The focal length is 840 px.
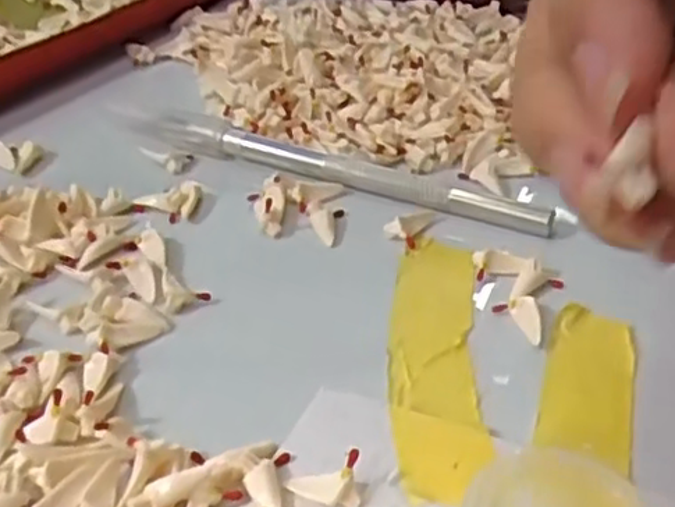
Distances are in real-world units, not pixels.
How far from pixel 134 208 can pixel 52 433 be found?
0.087 metres

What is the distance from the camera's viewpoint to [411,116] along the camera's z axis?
0.929 feet

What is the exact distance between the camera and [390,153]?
263mm

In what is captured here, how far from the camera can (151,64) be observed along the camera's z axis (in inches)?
12.79

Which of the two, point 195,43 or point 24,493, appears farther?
point 195,43

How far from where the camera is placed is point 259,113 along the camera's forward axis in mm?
283

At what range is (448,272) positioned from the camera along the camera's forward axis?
221 millimetres

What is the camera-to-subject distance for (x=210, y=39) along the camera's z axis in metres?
0.334

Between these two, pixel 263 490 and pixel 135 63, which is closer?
pixel 263 490

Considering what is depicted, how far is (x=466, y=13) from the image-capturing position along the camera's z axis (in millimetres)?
358

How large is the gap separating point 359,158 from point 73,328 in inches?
3.95

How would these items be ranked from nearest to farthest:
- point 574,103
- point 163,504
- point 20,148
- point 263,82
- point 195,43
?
1. point 574,103
2. point 163,504
3. point 20,148
4. point 263,82
5. point 195,43

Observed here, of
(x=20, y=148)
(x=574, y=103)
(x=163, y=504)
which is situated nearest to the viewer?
(x=574, y=103)

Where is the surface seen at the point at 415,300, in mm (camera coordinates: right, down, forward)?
(20, 12, 213)

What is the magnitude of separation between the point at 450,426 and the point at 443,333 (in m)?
0.032

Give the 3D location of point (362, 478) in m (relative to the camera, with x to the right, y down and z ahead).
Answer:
(0.005, 0.044, 0.163)

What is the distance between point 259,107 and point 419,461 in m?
0.154

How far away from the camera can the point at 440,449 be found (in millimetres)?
169

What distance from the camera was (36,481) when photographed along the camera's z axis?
163 mm

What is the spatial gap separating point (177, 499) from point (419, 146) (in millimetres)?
146

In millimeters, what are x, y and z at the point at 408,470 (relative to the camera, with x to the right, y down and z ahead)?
(14, 42, 164)

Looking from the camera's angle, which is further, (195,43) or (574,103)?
(195,43)

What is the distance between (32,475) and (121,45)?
0.208 meters
